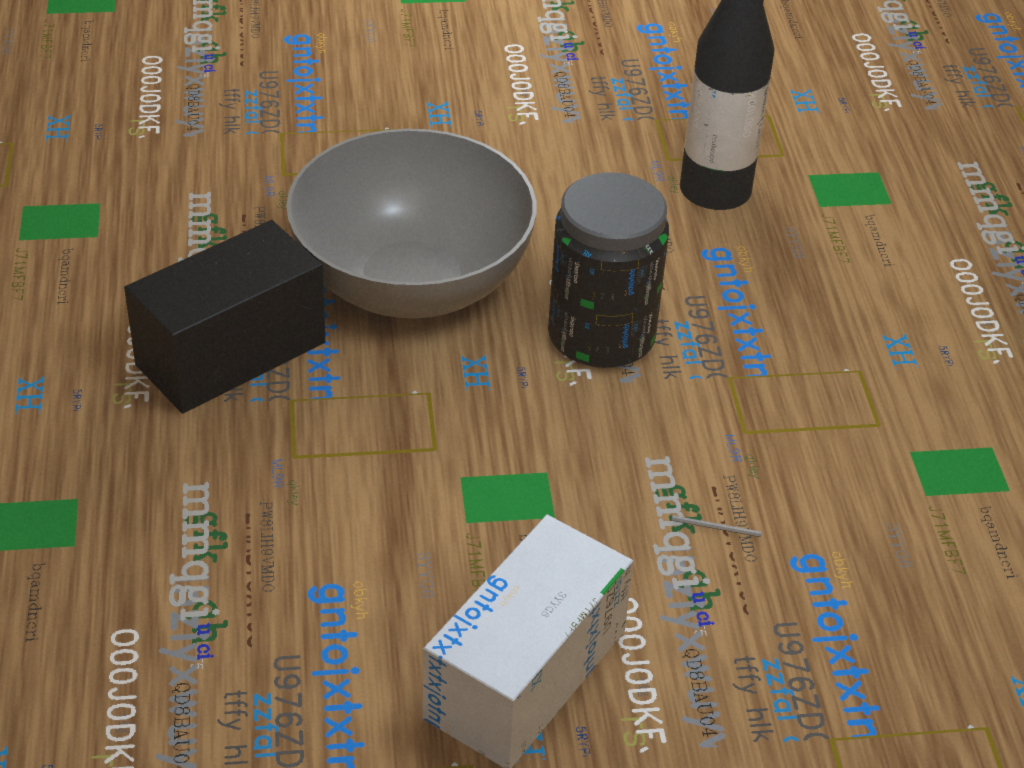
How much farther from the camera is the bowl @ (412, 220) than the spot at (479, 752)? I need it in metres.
Close to 0.35 metres.
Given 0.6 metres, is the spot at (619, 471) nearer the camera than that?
No
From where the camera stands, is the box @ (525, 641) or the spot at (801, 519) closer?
Looks like the box @ (525, 641).
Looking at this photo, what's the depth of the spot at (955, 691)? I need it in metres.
1.17 metres.
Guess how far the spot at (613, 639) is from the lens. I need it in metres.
About 1.18 metres from the camera.
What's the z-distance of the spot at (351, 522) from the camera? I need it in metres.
Depth: 1.25 metres.
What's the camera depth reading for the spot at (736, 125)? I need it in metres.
About 1.45 metres.
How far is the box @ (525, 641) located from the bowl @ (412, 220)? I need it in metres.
Straight line: 0.48 metres.
